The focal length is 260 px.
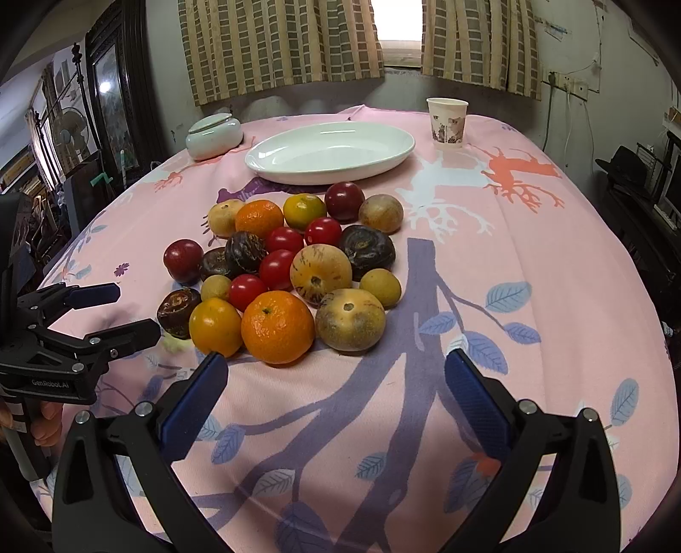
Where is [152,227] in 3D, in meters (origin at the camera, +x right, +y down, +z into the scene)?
(-0.270, -0.074, 0.308)

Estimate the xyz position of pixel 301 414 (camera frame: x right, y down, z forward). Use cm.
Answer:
(-2.0, 7.7, 13.1)

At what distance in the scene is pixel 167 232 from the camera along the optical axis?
0.291 m

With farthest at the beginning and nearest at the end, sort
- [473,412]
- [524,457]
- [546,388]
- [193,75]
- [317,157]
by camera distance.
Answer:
[193,75] > [317,157] > [546,388] > [473,412] > [524,457]

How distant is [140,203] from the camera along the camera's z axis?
0.378 meters

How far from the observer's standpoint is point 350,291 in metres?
0.157

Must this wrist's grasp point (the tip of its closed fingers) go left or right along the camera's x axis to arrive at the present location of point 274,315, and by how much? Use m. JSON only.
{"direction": "left", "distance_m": 0.037}

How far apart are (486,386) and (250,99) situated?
137.3 cm

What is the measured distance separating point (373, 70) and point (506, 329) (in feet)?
3.448

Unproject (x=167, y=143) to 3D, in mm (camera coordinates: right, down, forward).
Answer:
(-1076, -848, 1240)

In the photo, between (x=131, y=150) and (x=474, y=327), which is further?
(x=131, y=150)

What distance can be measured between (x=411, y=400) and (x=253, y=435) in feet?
0.299

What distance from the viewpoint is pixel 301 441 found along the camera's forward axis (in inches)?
4.72

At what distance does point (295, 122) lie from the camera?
1.854 feet

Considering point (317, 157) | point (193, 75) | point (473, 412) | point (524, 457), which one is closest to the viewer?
point (524, 457)

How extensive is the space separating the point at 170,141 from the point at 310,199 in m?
1.631

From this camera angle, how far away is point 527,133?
769 millimetres

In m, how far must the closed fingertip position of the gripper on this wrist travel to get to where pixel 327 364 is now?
0.030

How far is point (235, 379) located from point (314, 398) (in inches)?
2.10

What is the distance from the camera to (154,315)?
19.4 cm

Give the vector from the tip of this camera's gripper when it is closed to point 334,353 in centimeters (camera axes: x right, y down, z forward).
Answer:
(-0.3, 1.1, 2.9)

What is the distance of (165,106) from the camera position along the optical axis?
1.059m

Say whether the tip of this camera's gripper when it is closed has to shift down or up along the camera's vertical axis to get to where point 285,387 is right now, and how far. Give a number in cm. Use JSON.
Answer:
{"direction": "down", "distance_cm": 2.9}

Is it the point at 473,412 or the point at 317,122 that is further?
the point at 317,122

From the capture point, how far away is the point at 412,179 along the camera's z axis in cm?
30.5

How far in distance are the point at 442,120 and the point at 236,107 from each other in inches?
44.61

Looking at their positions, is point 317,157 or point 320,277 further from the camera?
point 317,157
